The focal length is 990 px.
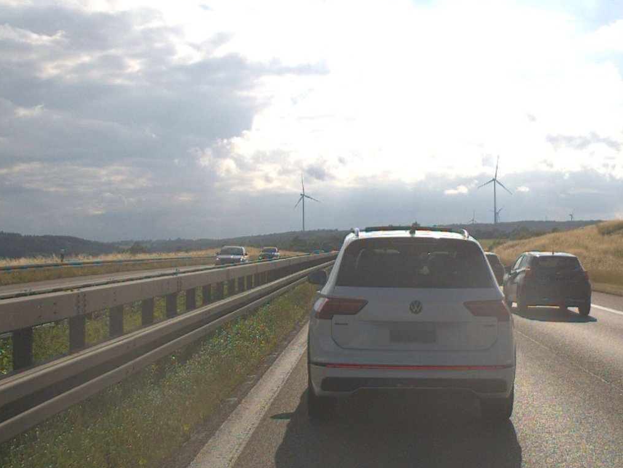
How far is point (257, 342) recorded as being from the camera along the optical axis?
47.2 feet

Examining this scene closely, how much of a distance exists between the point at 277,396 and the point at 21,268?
1542 inches

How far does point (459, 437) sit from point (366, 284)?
54.3 inches

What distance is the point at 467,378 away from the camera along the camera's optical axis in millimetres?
7769

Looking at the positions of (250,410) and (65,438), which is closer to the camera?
(65,438)

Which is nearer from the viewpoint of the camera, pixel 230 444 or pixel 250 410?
pixel 230 444

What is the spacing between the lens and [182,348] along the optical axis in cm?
1071

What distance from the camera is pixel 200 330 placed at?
11.8 meters

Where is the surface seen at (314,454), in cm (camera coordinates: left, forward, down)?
(-2, 742, 156)

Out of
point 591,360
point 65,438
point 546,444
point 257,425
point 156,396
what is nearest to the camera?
point 65,438

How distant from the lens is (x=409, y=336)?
25.8 ft

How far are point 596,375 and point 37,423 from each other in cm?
758

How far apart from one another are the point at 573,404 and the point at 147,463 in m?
4.60

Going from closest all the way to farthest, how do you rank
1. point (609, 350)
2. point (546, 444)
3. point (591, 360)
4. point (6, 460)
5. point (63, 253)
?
point (6, 460) → point (546, 444) → point (591, 360) → point (609, 350) → point (63, 253)

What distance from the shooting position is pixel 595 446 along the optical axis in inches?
299

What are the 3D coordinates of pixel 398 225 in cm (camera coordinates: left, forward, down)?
(-83, 949, -8)

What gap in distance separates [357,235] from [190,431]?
204cm

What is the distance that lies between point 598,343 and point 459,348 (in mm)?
8805

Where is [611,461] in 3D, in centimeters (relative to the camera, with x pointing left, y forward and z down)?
(-223, 722, 161)

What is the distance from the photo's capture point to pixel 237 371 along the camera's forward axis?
1160 cm

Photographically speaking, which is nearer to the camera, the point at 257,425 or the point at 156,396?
the point at 257,425

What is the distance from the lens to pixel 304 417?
8.88 metres

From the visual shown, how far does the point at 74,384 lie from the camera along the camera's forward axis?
702 cm
